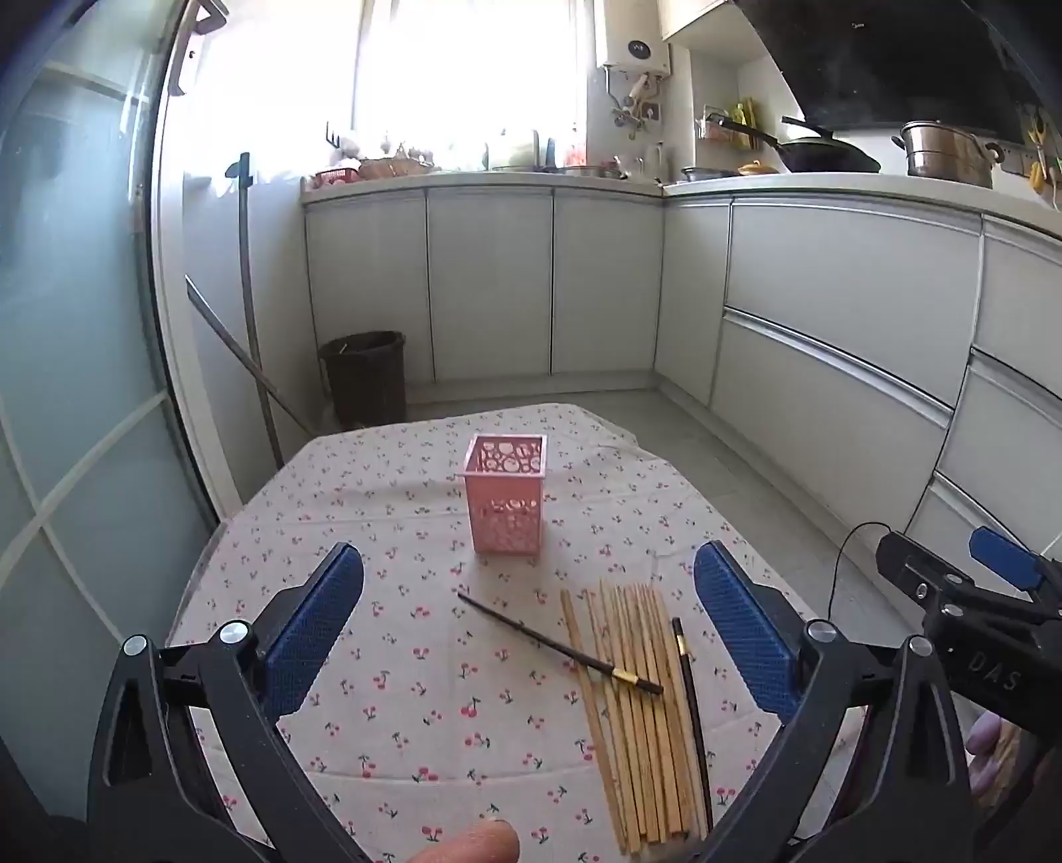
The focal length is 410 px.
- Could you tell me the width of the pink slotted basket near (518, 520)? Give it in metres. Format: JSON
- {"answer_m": 0.070}
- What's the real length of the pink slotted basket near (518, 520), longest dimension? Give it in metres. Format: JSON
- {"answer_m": 0.121}
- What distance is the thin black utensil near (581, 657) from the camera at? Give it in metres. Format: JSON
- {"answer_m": 0.287}
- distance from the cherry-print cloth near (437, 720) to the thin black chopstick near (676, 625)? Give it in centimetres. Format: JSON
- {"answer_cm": 21.3}
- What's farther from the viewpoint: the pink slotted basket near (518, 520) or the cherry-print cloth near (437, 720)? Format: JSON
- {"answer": "pink slotted basket"}
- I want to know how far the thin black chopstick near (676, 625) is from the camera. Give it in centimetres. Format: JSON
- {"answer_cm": 31.3}
